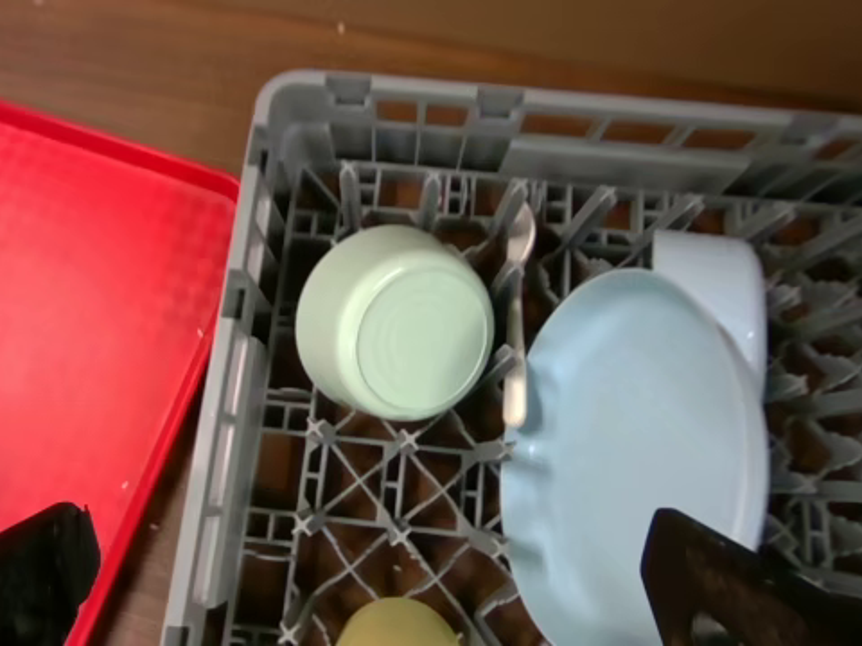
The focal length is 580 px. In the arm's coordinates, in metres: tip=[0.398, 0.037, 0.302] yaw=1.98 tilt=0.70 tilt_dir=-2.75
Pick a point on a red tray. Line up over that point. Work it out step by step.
Red tray: pixel (4, 325)
Going straight down, the gripper lands at: (360, 498)
Offset right in the picture ≈ -0.267 m
Offset up in the picture ≈ 0.121 m
Picture right, in the arm's axes = (cos(yaw), sin(yaw)) = (cos(1.98), sin(1.98)) = (-0.398, 0.917)
Picture up, in the arm's axes = (-sin(yaw), cos(yaw)) = (-0.917, -0.398)
Move = offset right × picture right + offset up × picture up = -0.267 × (-0.398, 0.917) + 0.121 × (-0.917, -0.398) = (-0.005, -0.293) m
Target = tip + move = (0.398, 0.037) + (-0.005, -0.293) = (0.393, -0.256) m
Length of the move = √((-0.005)² + (-0.293)²) = 0.293 m
Lined up before the move (within 0.02 m)? 0.293 ≥ 0.02, so no
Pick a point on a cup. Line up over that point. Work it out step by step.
Cup: pixel (395, 311)
Going straight down, the gripper lands at: (360, 498)
Offset right in the picture ≈ 0.018 m
Offset up in the picture ≈ 0.099 m
Picture right, in the arm's axes = (cos(yaw), sin(yaw)) = (cos(1.98), sin(1.98)) = (-0.398, 0.917)
Picture up, in the arm's axes = (-sin(yaw), cos(yaw)) = (-0.917, -0.398)
Move = offset right × picture right + offset up × picture up = 0.018 × (-0.398, 0.917) + 0.099 × (-0.917, -0.398) = (-0.098, -0.023) m
Target = tip + move = (0.398, 0.037) + (-0.098, -0.023) = (0.300, 0.014) m
Length of the move = √((-0.098)² + (-0.023)²) = 0.101 m
Lined up before the move (within 0.02 m)? 0.101 ≥ 0.02, so no
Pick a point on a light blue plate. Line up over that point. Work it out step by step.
Light blue plate: pixel (640, 440)
Going straight down, the gripper lands at: (360, 498)
Offset right in the picture ≈ 0.140 m
Offset up in the picture ≈ 0.031 m
Picture right, in the arm's axes = (cos(yaw), sin(yaw)) = (cos(1.98), sin(1.98)) = (-0.398, 0.917)
Picture up, in the arm's axes = (-sin(yaw), cos(yaw)) = (-0.917, -0.398)
Move = offset right × picture right + offset up × picture up = 0.140 × (-0.398, 0.917) + 0.031 × (-0.917, -0.398) = (-0.084, 0.116) m
Target = tip + move = (0.398, 0.037) + (-0.084, 0.116) = (0.314, 0.153) m
Length of the move = √((-0.084)² + 0.116²) = 0.143 m
Lined up before the move (within 0.02 m)? 0.143 ≥ 0.02, so no
